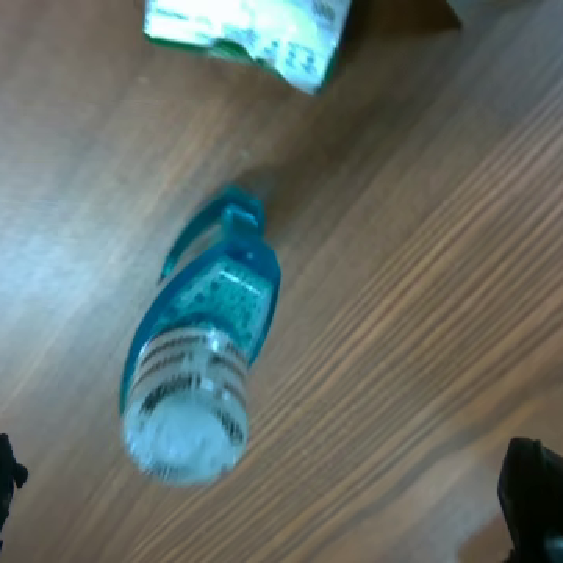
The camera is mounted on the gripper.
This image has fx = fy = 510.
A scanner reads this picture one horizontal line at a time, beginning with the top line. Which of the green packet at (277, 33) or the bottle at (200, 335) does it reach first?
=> the green packet
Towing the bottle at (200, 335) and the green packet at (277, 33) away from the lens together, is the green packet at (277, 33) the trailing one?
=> no
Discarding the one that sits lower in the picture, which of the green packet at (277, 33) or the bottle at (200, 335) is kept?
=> the green packet
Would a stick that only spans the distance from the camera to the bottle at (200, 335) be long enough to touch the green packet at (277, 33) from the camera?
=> no
